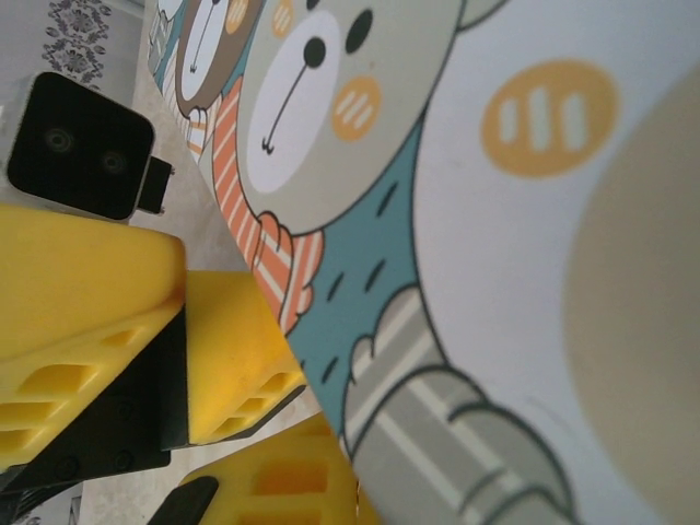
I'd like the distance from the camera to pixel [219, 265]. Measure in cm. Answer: ~26.0 cm
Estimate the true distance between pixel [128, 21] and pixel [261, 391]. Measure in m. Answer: ~0.722 m
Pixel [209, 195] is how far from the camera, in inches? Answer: ~11.4 in
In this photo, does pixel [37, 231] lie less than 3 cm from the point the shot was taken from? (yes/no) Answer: no
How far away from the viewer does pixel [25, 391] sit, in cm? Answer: ~7.6 cm
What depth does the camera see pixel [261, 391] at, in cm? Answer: ~12.2 cm
